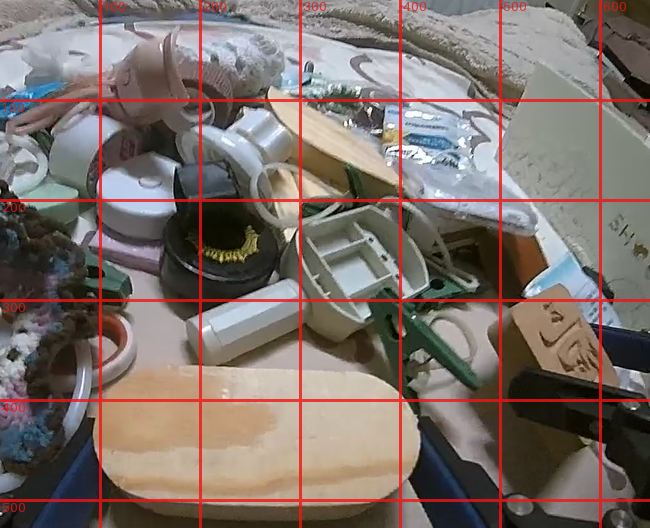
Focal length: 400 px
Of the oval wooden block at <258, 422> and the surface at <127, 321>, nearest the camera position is the oval wooden block at <258, 422>.
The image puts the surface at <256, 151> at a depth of 16.6 cm.
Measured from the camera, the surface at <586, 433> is 9.9 cm away.
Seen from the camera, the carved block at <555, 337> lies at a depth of 14.4 cm.
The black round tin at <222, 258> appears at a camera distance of 15.0 cm.
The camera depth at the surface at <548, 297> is 16.0 cm.
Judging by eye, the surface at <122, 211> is 15.6 cm from the camera.
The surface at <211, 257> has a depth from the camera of 14.8 cm.
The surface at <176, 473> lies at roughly 7.9 cm from the camera.
